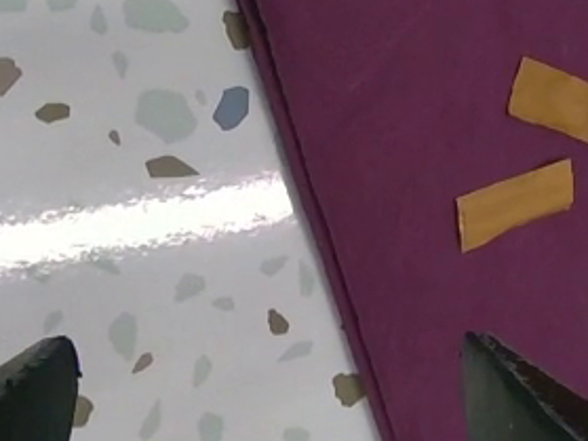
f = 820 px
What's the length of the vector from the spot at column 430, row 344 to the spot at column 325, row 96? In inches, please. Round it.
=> Roughly 5 in in a straight line.
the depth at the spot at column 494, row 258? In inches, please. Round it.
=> That's 14 in.
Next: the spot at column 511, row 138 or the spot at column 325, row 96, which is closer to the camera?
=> The spot at column 325, row 96, it seems.
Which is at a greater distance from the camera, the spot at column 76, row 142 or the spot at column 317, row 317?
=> Probably the spot at column 317, row 317.
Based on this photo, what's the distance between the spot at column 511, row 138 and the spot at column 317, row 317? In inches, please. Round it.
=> Estimated: 4 in.
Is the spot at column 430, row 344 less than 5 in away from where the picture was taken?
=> Nope
